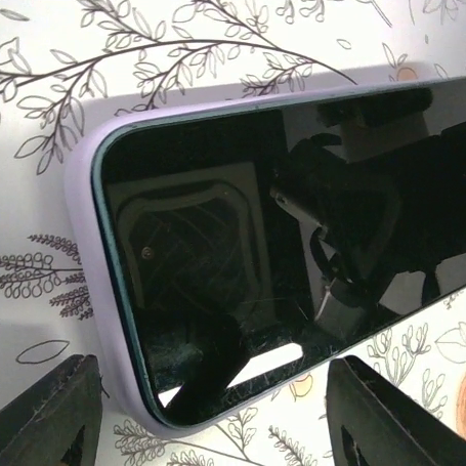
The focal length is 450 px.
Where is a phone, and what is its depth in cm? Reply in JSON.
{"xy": [286, 217], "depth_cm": 11.5}
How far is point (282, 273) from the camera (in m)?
0.12
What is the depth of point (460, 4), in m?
0.19
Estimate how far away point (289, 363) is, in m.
0.12
